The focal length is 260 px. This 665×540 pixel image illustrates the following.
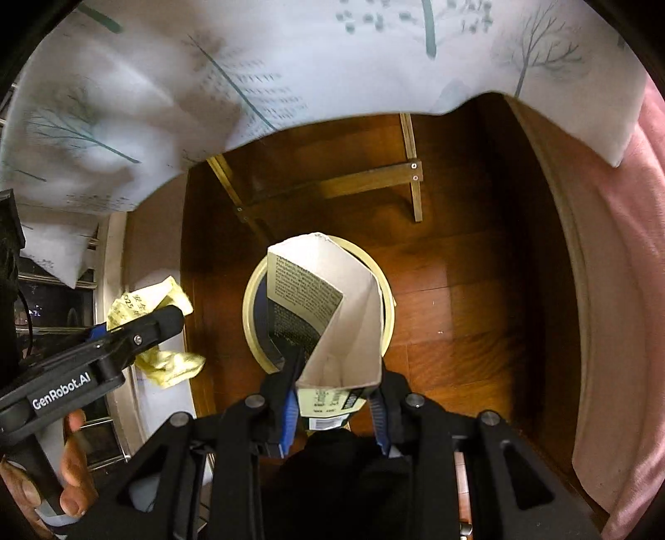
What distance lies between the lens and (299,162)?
69.6 cm

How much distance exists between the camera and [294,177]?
696 mm

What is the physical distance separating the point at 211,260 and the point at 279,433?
0.76 metres

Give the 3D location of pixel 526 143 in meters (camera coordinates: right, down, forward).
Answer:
(0.334, -0.245, 0.290)

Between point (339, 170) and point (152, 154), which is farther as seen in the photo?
point (339, 170)

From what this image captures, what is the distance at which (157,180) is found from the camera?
17.8 centimetres

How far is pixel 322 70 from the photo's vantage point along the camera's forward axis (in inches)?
4.13

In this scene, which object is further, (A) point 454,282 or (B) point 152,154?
(A) point 454,282

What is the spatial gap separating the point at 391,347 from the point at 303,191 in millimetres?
393

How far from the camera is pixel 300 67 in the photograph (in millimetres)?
102

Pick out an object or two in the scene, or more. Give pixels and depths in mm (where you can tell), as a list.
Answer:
- opened paper carton [341, 316]: 102 mm
- bin [249, 308]: 396 mm
- crossbar [366, 179]: 462 mm
- pink cloth [619, 291]
- wrapper [166, 366]

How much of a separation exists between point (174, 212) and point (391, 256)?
63.9cm

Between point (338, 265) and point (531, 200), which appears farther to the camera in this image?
point (531, 200)

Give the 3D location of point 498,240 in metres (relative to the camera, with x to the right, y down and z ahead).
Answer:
(0.398, -0.107, 0.510)

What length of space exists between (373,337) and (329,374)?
0.073ft

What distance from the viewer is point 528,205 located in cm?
38.6

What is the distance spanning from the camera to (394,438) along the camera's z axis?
64mm

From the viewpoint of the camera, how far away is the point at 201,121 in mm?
129
